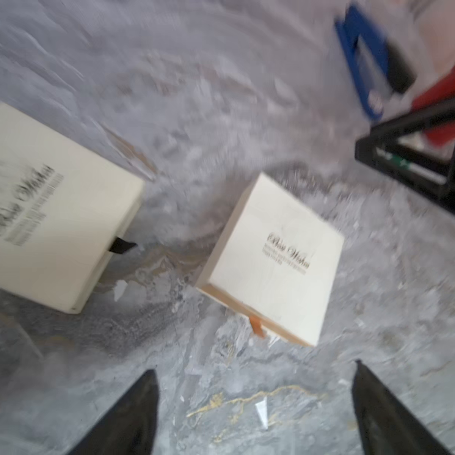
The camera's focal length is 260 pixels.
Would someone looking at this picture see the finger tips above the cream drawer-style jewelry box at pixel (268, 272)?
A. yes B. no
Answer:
B.
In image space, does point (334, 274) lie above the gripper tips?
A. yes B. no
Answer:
A.
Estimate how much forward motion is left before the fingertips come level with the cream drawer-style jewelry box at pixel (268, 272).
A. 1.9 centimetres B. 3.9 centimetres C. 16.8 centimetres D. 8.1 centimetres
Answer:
D.
